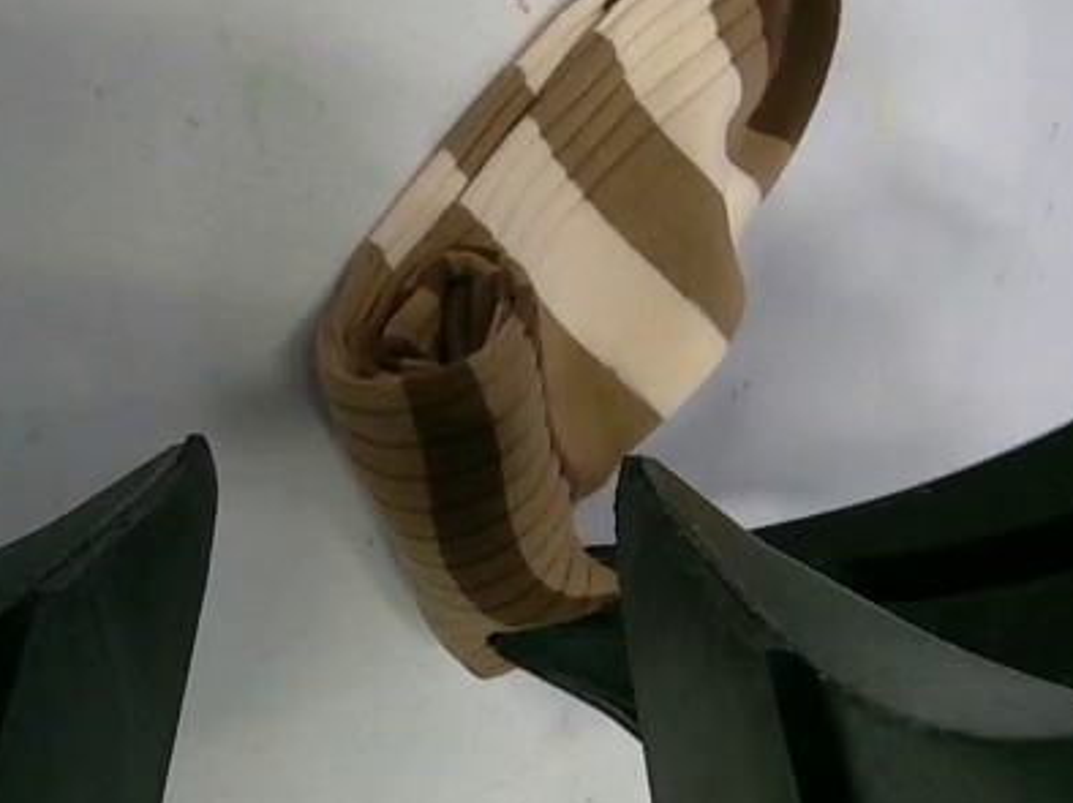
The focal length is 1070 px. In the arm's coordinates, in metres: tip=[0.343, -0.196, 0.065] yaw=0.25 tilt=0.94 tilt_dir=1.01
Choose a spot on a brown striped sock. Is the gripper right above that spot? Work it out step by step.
Brown striped sock: pixel (565, 183)
Spot straight below the gripper: (200, 382)
Gap right in the picture ≈ 0.084 m
Gap up in the picture ≈ 0.028 m
Picture right, in the arm's axes = (cos(yaw), sin(yaw)) = (cos(0.25), sin(0.25)) = (0.969, 0.247)
Picture up, in the arm's axes = (-sin(yaw), cos(yaw)) = (-0.247, 0.969)
Move = gap right × picture right + gap up × picture up = 0.084 × (0.969, 0.247) + 0.028 × (-0.247, 0.969) = (0.074, 0.048) m
Target = tip + move = (0.343, -0.196) + (0.074, 0.048) = (0.417, -0.148) m
Length of the move = √(0.074² + 0.048²) = 0.088 m
Lined up (within 0.02 m)? 0.088 ≥ 0.02, so no
